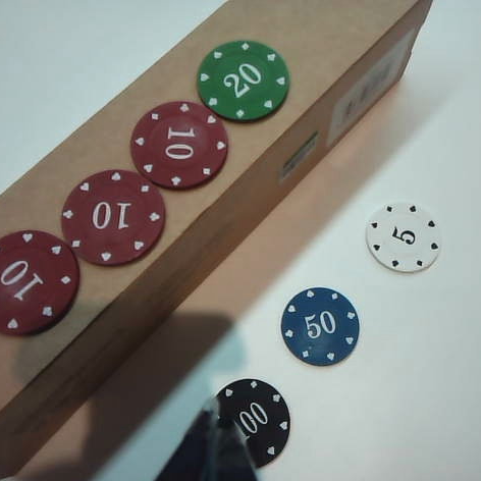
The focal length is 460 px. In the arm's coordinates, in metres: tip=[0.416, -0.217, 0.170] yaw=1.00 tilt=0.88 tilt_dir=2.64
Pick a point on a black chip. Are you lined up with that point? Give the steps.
Black chip: pixel (254, 421)
Where the gripper would land if lowered vertically: (257, 428)
Gap right in the image ≈ -0.001 m
Gap up in the image ≈ 0.004 m
Image right, in the arm's axes = (cos(yaw), sin(yaw)) = (cos(1.00), sin(1.00)) = (0.540, 0.841)
Image up, in the arm's axes = (-sin(yaw), cos(yaw)) = (-0.841, 0.540)
Move = gap right × image right + gap up × image up = -0.001 × (0.540, 0.841) + 0.004 × (-0.841, 0.540) = (-0.004, 0.001) m
Target = tip + move = (0.416, -0.217) + (-0.004, 0.001) = (0.412, -0.216) m
Length of the move = √((-0.004)² + 0.001²) = 0.004 m
Lined up (within 0.02 m)? 0.004 < 0.02, so yes
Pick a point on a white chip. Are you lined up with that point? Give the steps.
White chip: pixel (404, 236)
Where the gripper would land if lowered vertically: (257, 428)
Gap right in the image ≈ 0.075 m
Gap up in the image ≈ 0.096 m
Image right, in the arm's axes = (cos(yaw), sin(yaw)) = (cos(1.00), sin(1.00)) = (0.540, 0.841)
Image up, in the arm's axes = (-sin(yaw), cos(yaw)) = (-0.841, 0.540)
Move = gap right × image right + gap up × image up = 0.075 × (0.540, 0.841) + 0.096 × (-0.841, 0.540) = (-0.040, 0.115) m
Target = tip + move = (0.416, -0.217) + (-0.040, 0.115) = (0.376, -0.102) m
Length of the move = √((-0.040)² + 0.115²) = 0.122 m
Lined up (within 0.02 m)? 0.122 ≥ 0.02, so no
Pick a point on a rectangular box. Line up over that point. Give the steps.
Rectangular box: pixel (192, 236)
Where the gripper would land if lowered vertically: (257, 428)
Gap right in the image ≈ -0.024 m
Gap up in the image ≈ 0.071 m
Image right, in the arm's axes = (cos(yaw), sin(yaw)) = (cos(1.00), sin(1.00)) = (0.540, 0.841)
Image up, in the arm's axes = (-sin(yaw), cos(yaw)) = (-0.841, 0.540)
Move = gap right × image right + gap up × image up = -0.024 × (0.540, 0.841) + 0.071 × (-0.841, 0.540) = (-0.073, 0.018) m
Target = tip + move = (0.416, -0.217) + (-0.073, 0.018) = (0.343, -0.199) m
Length of the move = √((-0.073)² + 0.018²) = 0.075 m
Lined up before moving (within 0.02 m)? 0.075 ≥ 0.02, so no
